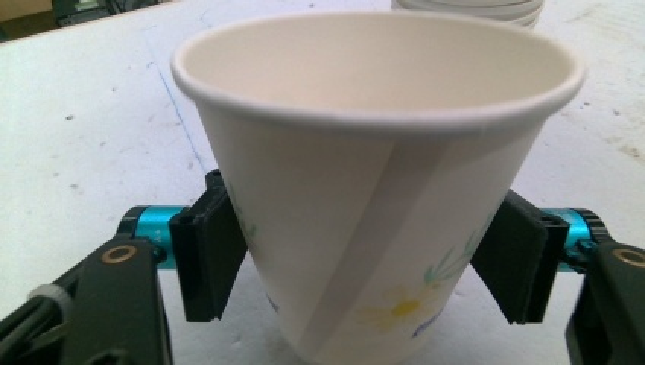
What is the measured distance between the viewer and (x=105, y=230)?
142 mm

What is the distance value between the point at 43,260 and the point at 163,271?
2.40 inches

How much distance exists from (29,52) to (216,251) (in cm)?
31.0

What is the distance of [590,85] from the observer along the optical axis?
19.4 centimetres

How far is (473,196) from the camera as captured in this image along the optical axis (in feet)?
0.176

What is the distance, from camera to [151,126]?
0.191 m

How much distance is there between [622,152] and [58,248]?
0.259 meters

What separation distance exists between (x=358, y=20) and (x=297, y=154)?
0.195 ft

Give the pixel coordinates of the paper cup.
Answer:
[373, 175]

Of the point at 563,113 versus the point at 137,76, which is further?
the point at 137,76

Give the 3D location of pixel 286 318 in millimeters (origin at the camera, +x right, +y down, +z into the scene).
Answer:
(-9, 34, 82)

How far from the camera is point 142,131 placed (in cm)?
18.8

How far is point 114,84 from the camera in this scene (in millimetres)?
226

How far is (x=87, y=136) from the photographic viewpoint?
18.8cm

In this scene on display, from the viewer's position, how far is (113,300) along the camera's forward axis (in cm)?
5.4

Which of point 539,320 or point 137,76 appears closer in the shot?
point 539,320

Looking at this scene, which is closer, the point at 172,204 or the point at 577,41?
the point at 172,204

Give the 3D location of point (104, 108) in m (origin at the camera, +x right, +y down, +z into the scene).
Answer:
(-0.137, -0.046, 0.207)
